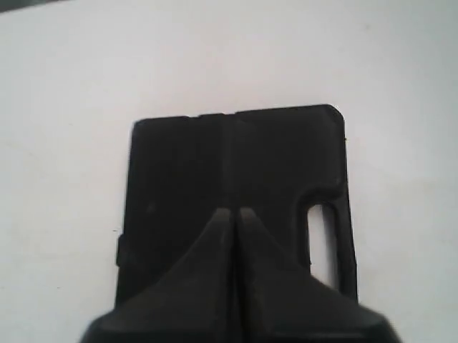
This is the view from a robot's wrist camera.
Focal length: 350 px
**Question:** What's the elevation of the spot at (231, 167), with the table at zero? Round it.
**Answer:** Measured up from the table, the spot at (231, 167) is at 6 centimeters.

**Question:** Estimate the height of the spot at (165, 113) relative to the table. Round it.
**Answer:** The spot at (165, 113) is 0 centimeters above the table.

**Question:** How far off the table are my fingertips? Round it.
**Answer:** The fingertips are 25 centimeters off the table.

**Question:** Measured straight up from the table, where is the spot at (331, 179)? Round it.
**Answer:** The spot at (331, 179) is 6 centimeters above the table.

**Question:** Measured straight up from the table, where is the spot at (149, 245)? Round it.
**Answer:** The spot at (149, 245) is 4 centimeters above the table.

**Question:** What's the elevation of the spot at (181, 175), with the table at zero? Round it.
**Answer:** The spot at (181, 175) is 5 centimeters above the table.

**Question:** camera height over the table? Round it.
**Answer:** The camera is 37 centimeters above the table.

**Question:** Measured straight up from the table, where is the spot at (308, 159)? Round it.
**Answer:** Measured up from the table, the spot at (308, 159) is at 6 centimeters.

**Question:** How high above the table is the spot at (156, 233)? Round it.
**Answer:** The spot at (156, 233) is 5 centimeters above the table.

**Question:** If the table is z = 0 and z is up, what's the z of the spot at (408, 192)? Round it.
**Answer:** Relative to the table, the height of the spot at (408, 192) is 0 centimeters.

